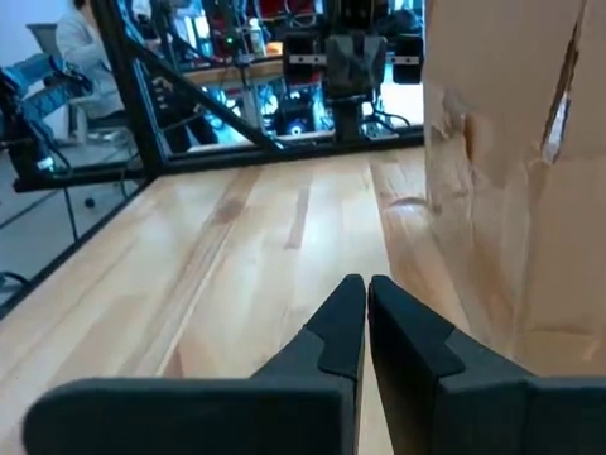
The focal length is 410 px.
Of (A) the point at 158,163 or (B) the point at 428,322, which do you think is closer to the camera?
(B) the point at 428,322

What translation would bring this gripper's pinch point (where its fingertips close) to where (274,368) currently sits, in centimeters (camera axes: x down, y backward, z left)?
(0.2, 4.6, 2.4)

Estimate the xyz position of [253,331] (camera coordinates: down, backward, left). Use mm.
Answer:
(81, -323, 38)

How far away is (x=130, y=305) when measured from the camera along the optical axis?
0.387 metres

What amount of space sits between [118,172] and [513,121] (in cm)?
63.9

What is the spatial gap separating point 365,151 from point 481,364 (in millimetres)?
605

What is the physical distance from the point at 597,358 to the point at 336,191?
386 millimetres

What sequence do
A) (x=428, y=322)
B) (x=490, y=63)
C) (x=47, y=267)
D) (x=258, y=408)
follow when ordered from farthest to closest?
(x=47, y=267)
(x=490, y=63)
(x=428, y=322)
(x=258, y=408)

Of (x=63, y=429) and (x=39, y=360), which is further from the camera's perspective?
(x=39, y=360)

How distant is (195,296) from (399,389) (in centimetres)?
32.9

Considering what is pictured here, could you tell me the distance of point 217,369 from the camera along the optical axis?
294 mm

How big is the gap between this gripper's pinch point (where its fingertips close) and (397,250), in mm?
284

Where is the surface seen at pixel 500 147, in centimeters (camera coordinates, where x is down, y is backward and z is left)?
(-4.0, -19.4, -9.7)

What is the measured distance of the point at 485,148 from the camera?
21.4 cm

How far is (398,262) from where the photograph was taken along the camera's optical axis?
0.366 m

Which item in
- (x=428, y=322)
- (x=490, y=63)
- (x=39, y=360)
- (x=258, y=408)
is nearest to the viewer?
(x=258, y=408)

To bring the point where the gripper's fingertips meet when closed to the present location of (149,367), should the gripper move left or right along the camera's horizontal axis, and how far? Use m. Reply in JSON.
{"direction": "left", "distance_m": 0.131}

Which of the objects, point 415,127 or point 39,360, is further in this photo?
point 415,127

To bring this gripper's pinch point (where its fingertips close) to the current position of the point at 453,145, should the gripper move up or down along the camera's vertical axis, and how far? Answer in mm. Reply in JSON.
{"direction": "up", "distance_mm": 75}

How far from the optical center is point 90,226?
56.0 cm

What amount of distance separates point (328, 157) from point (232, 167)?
6.41 inches

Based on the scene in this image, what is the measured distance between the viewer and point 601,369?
176 millimetres

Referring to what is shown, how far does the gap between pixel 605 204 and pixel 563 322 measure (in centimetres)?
5.9

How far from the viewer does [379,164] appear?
59.2 centimetres

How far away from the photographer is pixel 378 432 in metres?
0.243

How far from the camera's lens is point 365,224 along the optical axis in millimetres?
442

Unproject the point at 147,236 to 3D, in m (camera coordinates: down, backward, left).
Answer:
(0.011, -0.511, 0.186)
